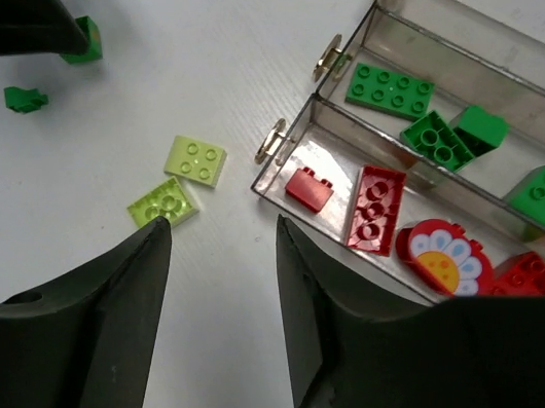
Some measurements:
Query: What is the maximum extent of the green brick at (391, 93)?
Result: Somewhere around 61 mm.
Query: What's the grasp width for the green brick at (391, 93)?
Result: Close to 34 mm.
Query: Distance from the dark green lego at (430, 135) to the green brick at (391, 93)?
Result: Roughly 45 mm.
